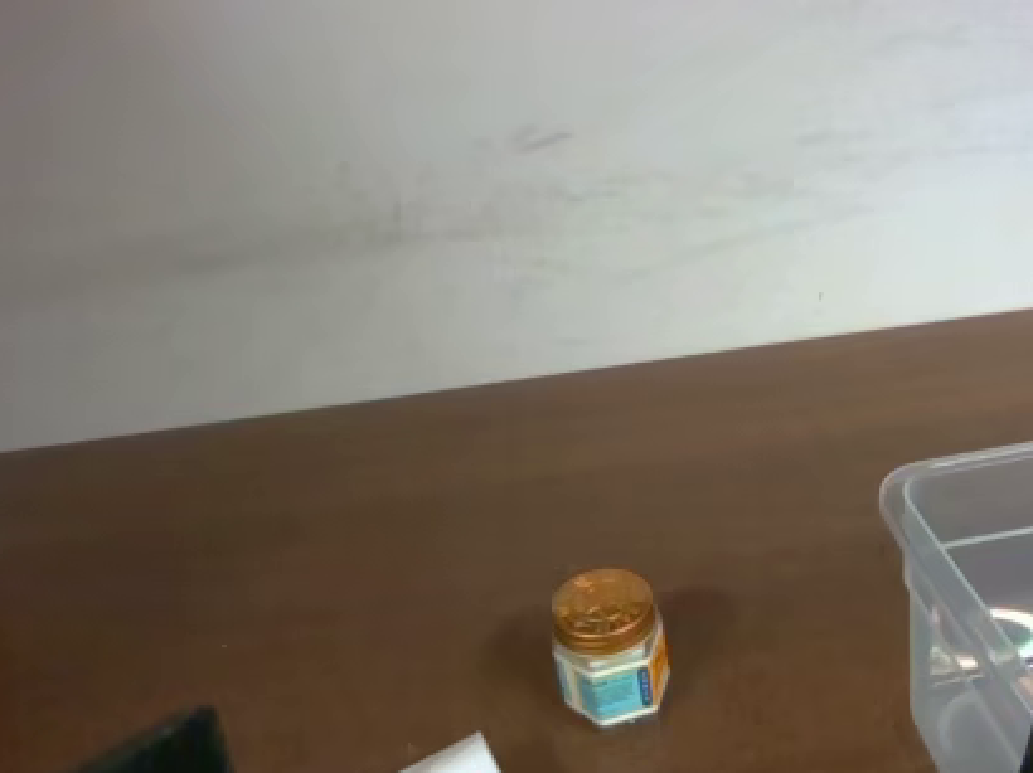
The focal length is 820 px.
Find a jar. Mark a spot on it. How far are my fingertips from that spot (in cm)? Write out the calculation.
Where the fingertips would meet: pixel (624, 746), depth: about 9.5 cm
Jar: pixel (613, 668), depth: about 30.8 cm
Ahead = object depth - fingertip depth = 30.8 - 9.5 = 21.3 cm
Right of the fingertips: about -0.6 cm
Down from the fingertips: about 4.6 cm
Total distance = sqrt(ahead^2 + right^2 + down^2) = sqrt(21.3^2 + (-0.6)^2 + 4.6^2) = 21.8 cm
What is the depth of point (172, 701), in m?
0.373
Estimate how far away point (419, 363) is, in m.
0.640
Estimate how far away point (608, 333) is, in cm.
63.4
